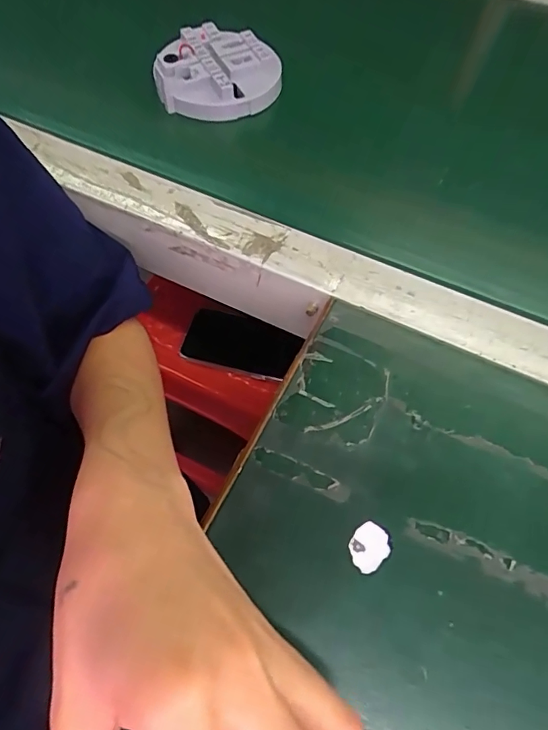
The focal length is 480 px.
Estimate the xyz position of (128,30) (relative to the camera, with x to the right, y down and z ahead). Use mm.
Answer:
(-234, -538, 764)

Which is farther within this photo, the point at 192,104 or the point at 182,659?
the point at 192,104

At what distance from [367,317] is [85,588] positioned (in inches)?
7.68

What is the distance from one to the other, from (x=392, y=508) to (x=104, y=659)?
0.141 m

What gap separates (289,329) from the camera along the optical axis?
0.334 m

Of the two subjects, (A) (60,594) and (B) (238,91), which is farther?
(B) (238,91)

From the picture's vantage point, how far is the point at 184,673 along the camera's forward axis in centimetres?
13.5

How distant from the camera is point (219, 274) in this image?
325 mm

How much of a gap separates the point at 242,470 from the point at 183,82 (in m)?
0.314

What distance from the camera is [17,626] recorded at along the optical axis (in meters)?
0.252

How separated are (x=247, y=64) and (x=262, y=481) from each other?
1.114ft

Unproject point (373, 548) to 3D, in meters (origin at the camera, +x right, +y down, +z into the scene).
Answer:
(0.046, 0.086, 0.223)

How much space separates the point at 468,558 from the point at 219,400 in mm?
394

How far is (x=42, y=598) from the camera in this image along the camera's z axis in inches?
10.30

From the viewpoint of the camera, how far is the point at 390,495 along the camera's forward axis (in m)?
0.233

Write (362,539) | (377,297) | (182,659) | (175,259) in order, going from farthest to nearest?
(175,259) > (377,297) > (362,539) > (182,659)

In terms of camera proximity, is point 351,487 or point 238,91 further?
point 238,91

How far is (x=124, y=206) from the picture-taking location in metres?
0.318

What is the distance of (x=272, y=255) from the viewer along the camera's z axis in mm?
300

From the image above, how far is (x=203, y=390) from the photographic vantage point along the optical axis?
22.86 inches

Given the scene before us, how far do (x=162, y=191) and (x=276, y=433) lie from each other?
190 mm

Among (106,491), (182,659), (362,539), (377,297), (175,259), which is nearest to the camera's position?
(182,659)

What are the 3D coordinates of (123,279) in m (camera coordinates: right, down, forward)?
(-0.103, -0.059, 0.325)
